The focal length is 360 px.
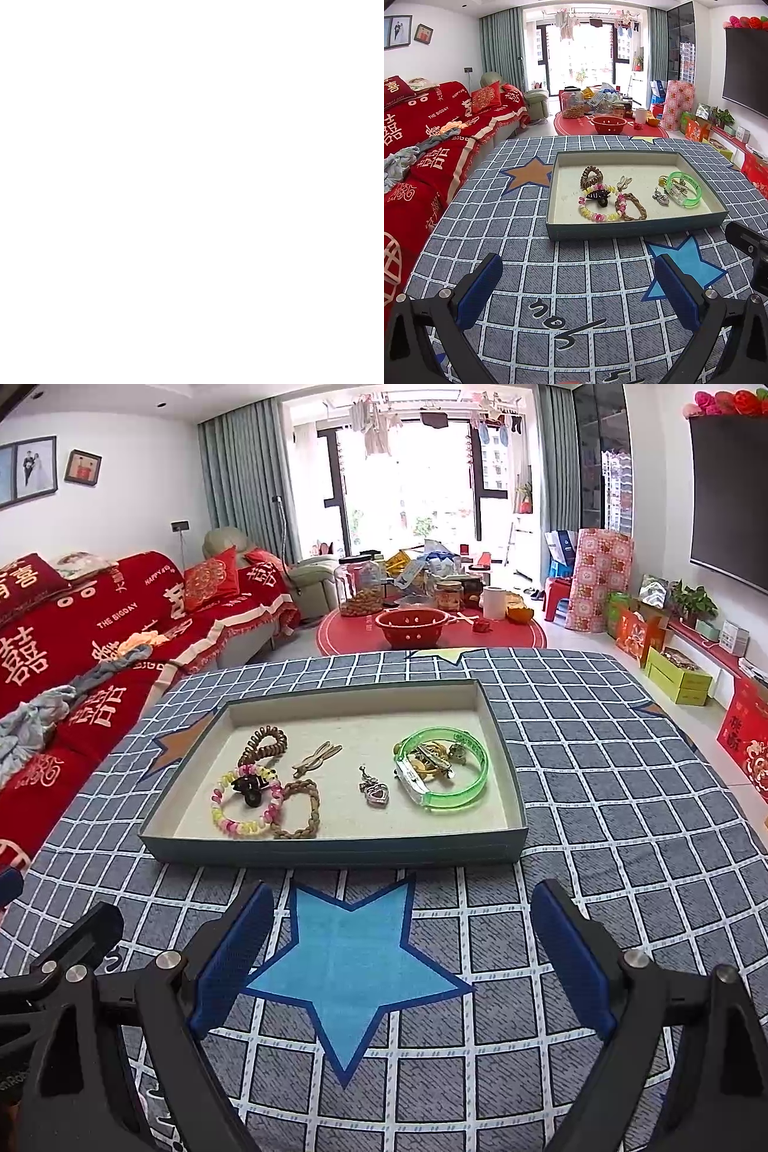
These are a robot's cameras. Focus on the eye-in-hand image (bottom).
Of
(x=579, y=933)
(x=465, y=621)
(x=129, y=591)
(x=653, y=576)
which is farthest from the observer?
(x=653, y=576)

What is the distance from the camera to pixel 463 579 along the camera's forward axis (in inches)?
45.93

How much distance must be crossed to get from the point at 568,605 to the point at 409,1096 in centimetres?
277.2

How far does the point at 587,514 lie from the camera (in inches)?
87.63

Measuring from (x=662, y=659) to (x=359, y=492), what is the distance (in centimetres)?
411.0

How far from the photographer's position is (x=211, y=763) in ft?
1.189

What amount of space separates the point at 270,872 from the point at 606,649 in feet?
7.891

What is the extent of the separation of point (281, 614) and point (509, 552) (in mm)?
3272

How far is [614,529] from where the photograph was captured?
1.863 m

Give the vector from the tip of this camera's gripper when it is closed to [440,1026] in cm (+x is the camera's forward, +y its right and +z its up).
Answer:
(2.6, 2.1, -9.1)

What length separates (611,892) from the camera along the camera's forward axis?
198 millimetres

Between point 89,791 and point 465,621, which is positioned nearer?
point 89,791

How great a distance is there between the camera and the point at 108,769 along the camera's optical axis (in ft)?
1.292

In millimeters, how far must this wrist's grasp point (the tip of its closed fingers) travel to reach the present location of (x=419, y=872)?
112

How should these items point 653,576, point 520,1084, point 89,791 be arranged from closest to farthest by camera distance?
point 520,1084 < point 89,791 < point 653,576

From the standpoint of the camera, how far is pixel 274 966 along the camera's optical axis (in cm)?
19.0

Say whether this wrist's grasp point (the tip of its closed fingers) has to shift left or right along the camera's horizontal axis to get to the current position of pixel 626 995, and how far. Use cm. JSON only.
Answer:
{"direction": "right", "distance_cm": 4.4}

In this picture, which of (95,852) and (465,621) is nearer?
(95,852)

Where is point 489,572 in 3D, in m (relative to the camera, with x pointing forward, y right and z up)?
(1.365, 0.447, 0.855)

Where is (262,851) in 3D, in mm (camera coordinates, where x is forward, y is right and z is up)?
(233, -83, -55)

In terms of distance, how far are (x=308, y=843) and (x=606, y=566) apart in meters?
2.685

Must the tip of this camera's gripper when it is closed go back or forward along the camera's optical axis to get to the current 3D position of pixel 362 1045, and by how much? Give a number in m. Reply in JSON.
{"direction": "forward", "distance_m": 0.022}

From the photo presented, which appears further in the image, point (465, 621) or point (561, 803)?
point (465, 621)

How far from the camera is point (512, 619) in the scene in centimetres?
102.4

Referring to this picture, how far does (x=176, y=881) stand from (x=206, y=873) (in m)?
0.030

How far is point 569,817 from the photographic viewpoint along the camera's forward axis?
25.3 centimetres

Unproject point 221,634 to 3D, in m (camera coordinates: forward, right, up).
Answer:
(1.468, -0.745, 0.617)
